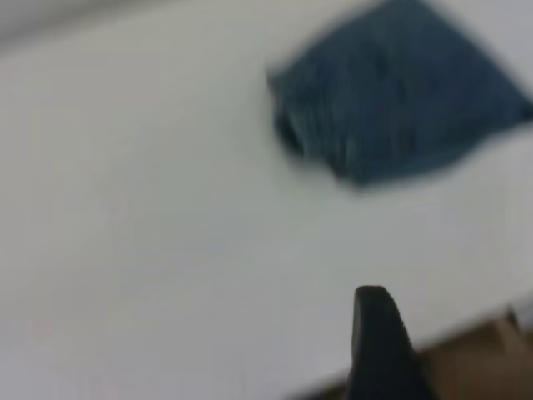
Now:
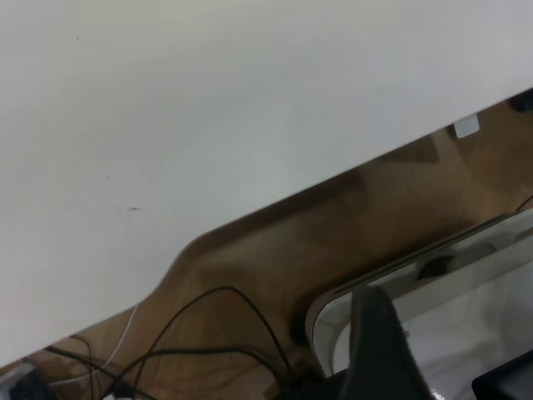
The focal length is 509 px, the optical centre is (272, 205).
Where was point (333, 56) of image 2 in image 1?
[401, 303]
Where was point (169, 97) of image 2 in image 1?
[283, 331]
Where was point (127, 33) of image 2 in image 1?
[255, 285]
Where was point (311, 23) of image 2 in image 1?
[384, 279]
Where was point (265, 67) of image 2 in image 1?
[351, 310]
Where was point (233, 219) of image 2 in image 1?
out of view
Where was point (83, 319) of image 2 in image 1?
out of view
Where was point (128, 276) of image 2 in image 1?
out of view
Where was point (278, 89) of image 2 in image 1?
hidden
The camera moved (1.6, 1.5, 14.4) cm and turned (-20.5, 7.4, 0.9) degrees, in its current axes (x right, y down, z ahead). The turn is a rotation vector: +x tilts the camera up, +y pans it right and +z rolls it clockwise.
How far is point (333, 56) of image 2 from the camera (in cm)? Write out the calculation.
In image 1: (401, 303)
Lens distortion: small
Without the rotation = (401, 303) rotated by (20.5, -7.4, -0.9) degrees = (332, 117)
Parallax in y = 117 - 56 = 61 px
Pixels from centre = 117 - 205 = -88 px
Depth = (focal length · move down - pixels from centre · move ahead) / parallax = (509 · 1.5 - (-88) · 14.4) / 61 = (763.5 - (-1267.2)) / 61 = 2030.7 / 61 = 33.3 cm
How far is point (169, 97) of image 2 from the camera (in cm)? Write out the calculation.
In image 1: (283, 331)
Lens distortion: small
Without the rotation = (283, 331) rotated by (20.5, -7.4, -0.9) degrees = (217, 146)
Parallax in y = 146 - 97 = 49 px
Pixels from centre = 146 - 205 = -59 px
Depth = (focal length · move down - pixels from centre · move ahead) / parallax = (509 · 1.5 - (-59) · 14.4) / 49 = (763.5 - (-849.6)) / 49 = 1613.1 / 49 = 32.9 cm
